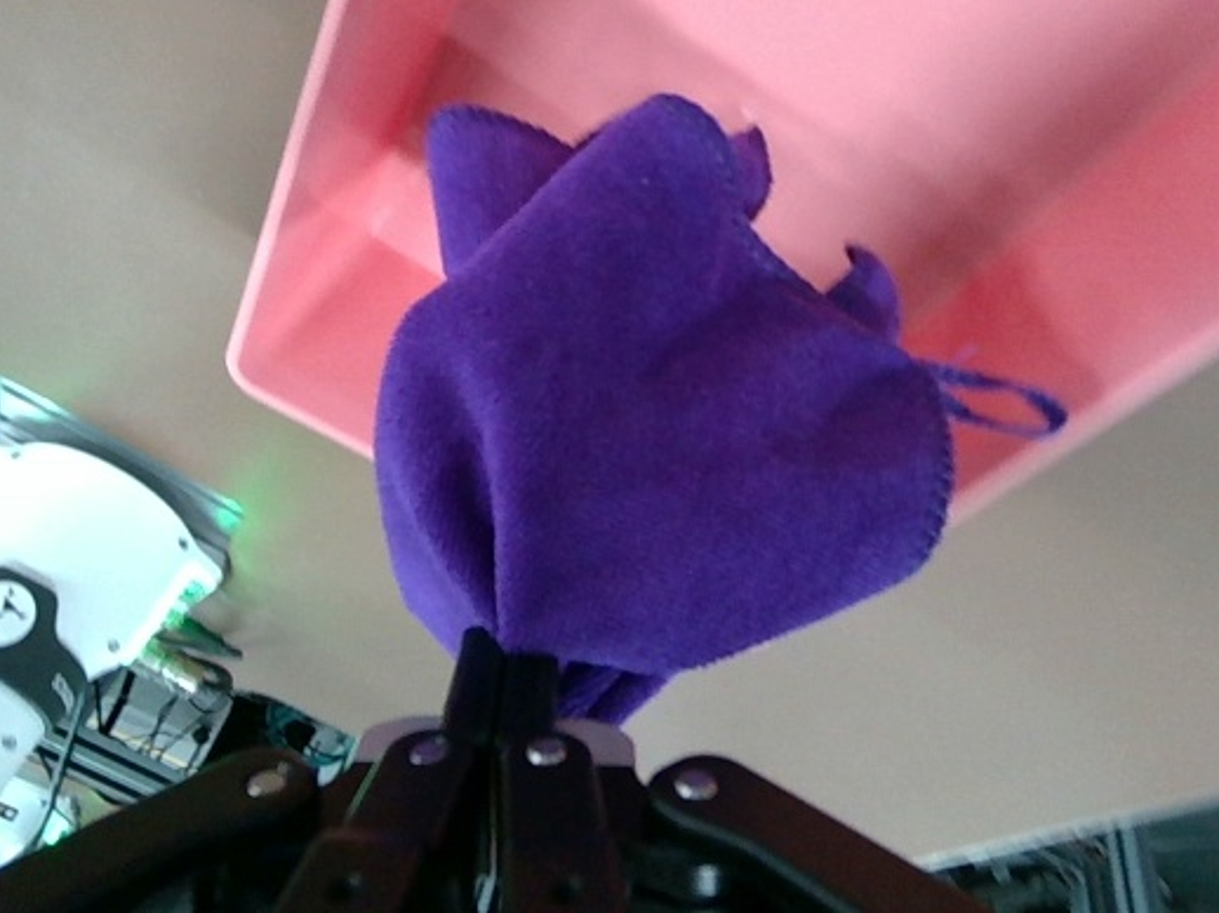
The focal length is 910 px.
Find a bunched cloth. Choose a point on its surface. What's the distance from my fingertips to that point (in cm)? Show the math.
Where the fingertips would meet: pixel (515, 683), depth ≈ 16.4 cm
Bunched cloth: pixel (643, 422), depth ≈ 15.2 cm
Forward = object depth - fingertip depth = 15.2 - 16.4 = -1.2 cm
Right of the fingertips ≈ 2.2 cm
Down from the fingertips ≈ -4.8 cm
Distance = sqrt(forward^2 + right^2 + down^2) = sqrt((-1.2)^2 + 2.2^2 + (-4.8)^2) = 5.4 cm
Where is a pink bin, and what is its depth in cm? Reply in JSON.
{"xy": [325, 184], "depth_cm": 31.4}
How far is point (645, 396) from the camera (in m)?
0.154
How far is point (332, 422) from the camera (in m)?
0.354
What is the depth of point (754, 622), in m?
0.149
